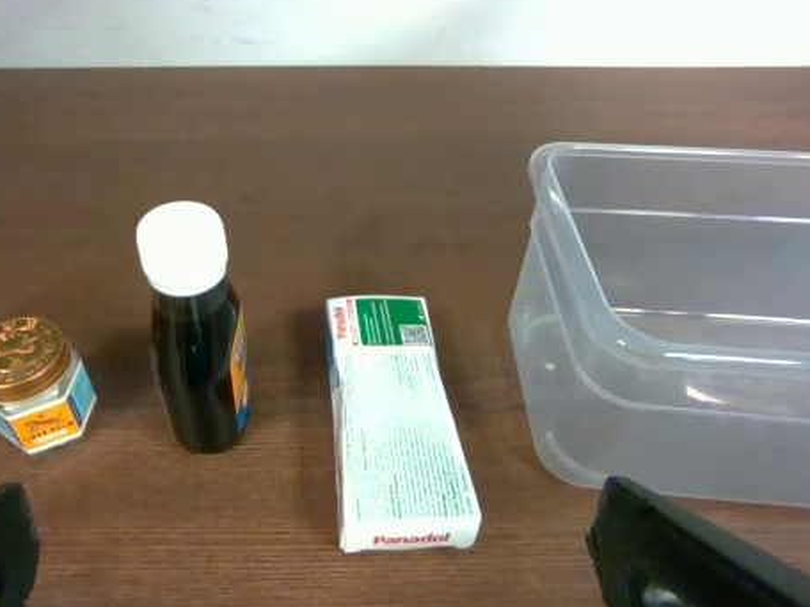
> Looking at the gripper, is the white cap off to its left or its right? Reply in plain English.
left
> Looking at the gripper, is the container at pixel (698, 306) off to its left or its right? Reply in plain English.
right
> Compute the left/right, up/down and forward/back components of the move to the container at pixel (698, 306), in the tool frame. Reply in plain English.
Move 21.3 cm right, 6.8 cm down and 22.0 cm forward.
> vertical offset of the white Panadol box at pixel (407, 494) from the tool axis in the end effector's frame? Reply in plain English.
Shift 8.8 cm down.
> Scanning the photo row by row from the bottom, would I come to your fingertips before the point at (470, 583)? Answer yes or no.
No.
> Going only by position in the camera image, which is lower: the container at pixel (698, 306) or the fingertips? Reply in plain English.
In the camera image, the fingertips appear lower than the container at pixel (698, 306).
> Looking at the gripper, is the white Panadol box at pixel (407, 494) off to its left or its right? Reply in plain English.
right
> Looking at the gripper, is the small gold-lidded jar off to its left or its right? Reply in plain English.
left
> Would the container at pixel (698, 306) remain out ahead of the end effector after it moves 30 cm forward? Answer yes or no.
No.
